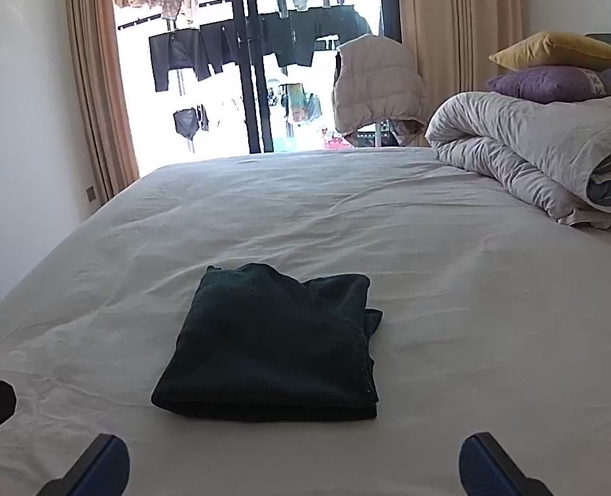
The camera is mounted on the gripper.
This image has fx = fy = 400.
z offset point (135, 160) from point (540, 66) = 58.6 inches
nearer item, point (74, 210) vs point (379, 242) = point (379, 242)
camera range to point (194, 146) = 142.5 inches
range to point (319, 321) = 21.0 inches
